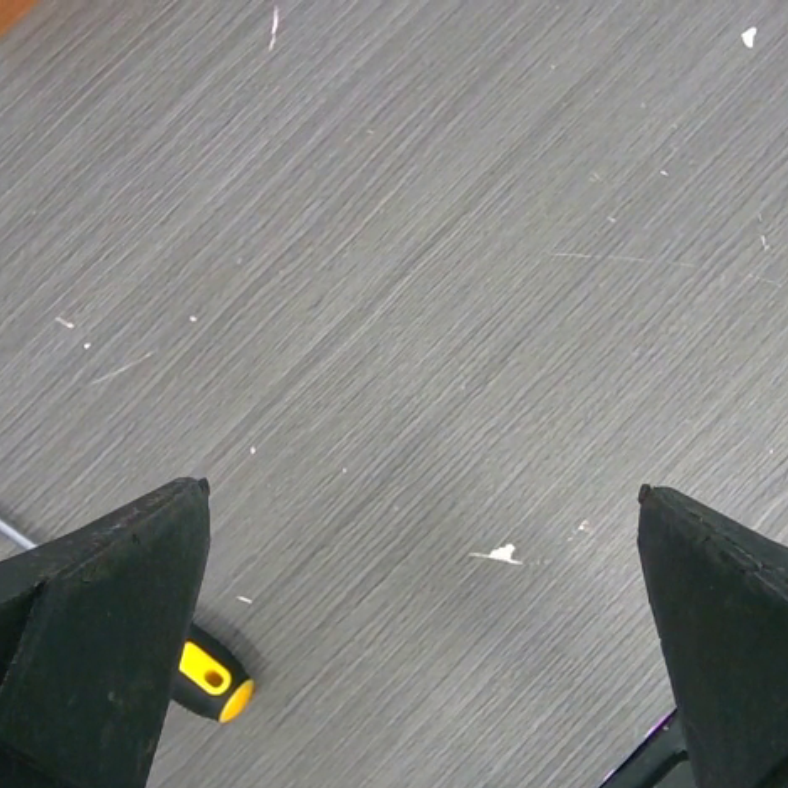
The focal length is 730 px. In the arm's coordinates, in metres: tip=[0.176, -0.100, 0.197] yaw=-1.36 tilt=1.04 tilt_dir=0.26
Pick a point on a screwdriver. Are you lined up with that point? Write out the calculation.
Screwdriver: at (212, 689)
Spot straight below the gripper: (462, 515)
Offset right in the image: about -0.105 m
Offset up in the image: about -0.074 m
Image right, in the arm's axes = (cos(yaw), sin(yaw)) = (cos(-1.36), sin(-1.36)) = (0.209, -0.978)
Image up, in the arm's axes = (-sin(yaw), cos(yaw)) = (0.978, 0.209)
Move = offset right * image right + offset up * image up = -0.105 * (0.209, -0.978) + (-0.074) * (0.978, 0.209) = (-0.094, 0.087) m
Goal = tip + move = (0.176, -0.100) + (-0.094, 0.087) = (0.082, -0.013) m
Distance to move = sqrt((-0.094)^2 + 0.087^2) = 0.128 m
Lined up (within 0.02 m)? 0.128 >= 0.02, so no
